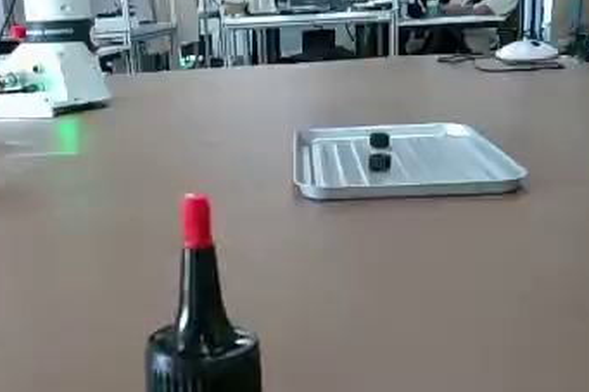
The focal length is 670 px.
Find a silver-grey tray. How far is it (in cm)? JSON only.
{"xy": [439, 158], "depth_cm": 66.9}
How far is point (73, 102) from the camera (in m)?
1.13
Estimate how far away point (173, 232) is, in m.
0.51
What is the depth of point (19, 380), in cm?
31.7
